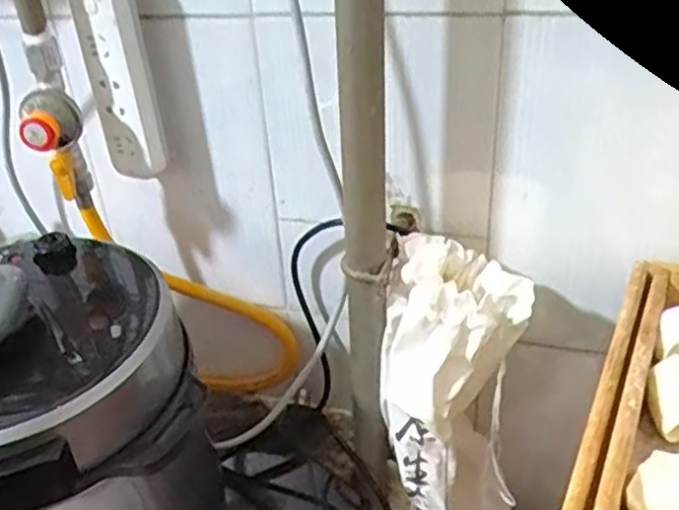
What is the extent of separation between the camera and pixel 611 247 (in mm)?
668

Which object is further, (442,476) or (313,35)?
(442,476)

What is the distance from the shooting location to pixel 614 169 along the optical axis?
639mm

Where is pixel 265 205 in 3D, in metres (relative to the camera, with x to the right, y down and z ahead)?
(-0.071, -0.047, 0.698)

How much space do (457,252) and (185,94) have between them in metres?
0.281

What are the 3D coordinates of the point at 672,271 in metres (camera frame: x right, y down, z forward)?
(0.261, 0.014, 0.591)

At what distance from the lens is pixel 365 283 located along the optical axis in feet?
2.000

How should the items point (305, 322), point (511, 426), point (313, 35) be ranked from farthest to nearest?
point (511, 426) > point (305, 322) > point (313, 35)

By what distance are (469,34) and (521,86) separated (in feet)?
0.191

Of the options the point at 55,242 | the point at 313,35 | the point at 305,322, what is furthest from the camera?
the point at 305,322

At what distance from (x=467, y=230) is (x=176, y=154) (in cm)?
27.7

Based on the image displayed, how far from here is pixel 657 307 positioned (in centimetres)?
54.9

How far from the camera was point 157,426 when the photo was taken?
52.3 centimetres

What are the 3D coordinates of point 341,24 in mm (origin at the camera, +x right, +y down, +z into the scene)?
(1, -156, 505)

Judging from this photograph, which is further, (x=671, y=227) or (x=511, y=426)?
(x=511, y=426)

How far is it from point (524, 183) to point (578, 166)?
4.9 cm

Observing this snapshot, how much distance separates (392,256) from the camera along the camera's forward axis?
0.625m

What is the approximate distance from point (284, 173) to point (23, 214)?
29.0cm

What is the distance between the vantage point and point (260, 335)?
36.70 inches

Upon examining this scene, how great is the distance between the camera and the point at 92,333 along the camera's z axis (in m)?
0.659

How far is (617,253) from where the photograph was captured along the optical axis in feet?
2.200

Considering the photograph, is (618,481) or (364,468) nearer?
(618,481)

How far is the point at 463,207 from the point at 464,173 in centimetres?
3.1
